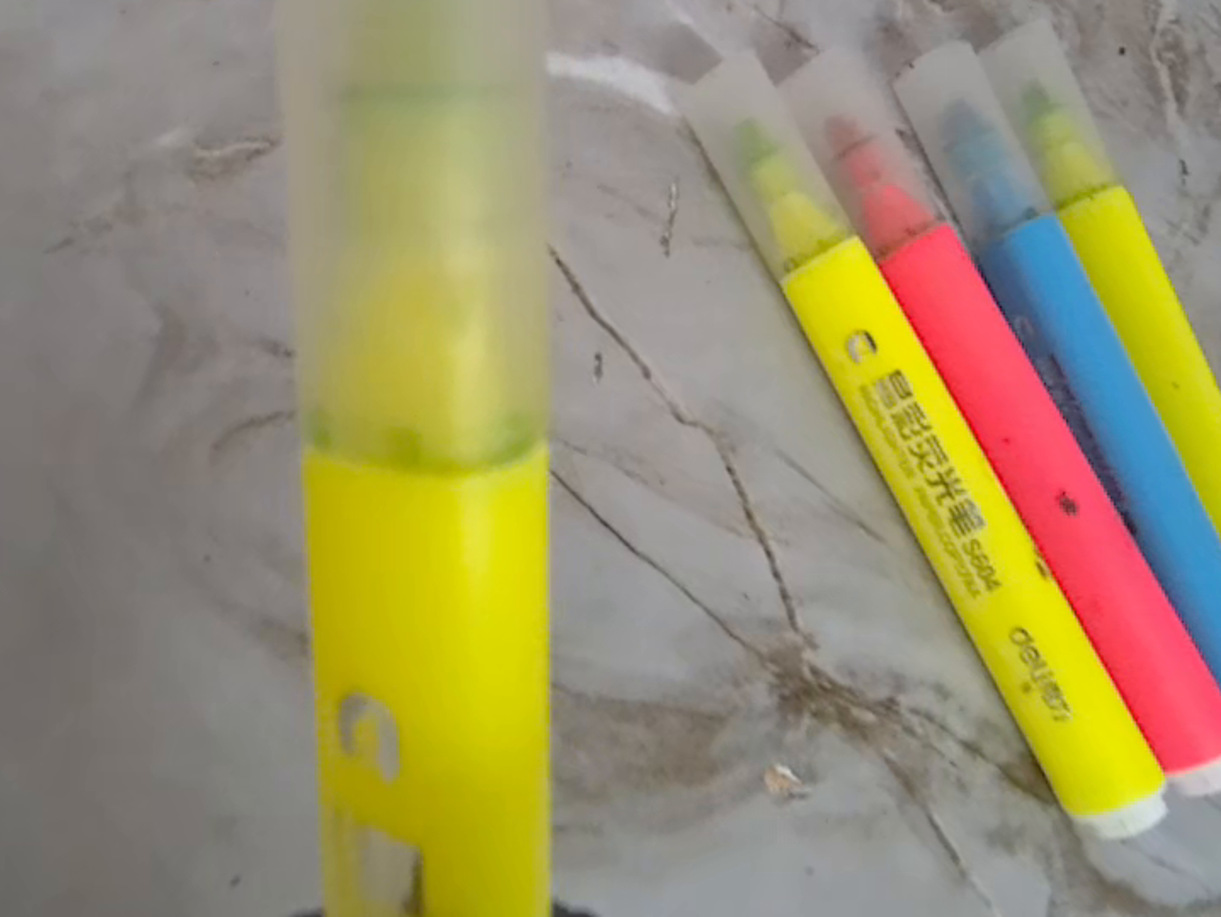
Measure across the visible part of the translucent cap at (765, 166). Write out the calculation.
True size: about 3.6 cm
Edges: (714, 70), (814, 256)
Size in pixels = sqrt((814 - 714)^2 + (256 - 70)^2) = 211 px
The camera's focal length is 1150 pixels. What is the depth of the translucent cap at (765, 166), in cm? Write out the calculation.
Depth = focal length * true size / size in pixels = 1150 * 3.6 / 211 = 19.6 cm
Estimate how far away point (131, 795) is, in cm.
14.1
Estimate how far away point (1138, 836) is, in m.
0.194
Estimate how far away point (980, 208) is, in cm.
21.8
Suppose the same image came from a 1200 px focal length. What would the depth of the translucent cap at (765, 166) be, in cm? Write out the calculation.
Depth = focal length * true size / size in pixels = 1200 * 3.6 / 211 = 20.5 cm
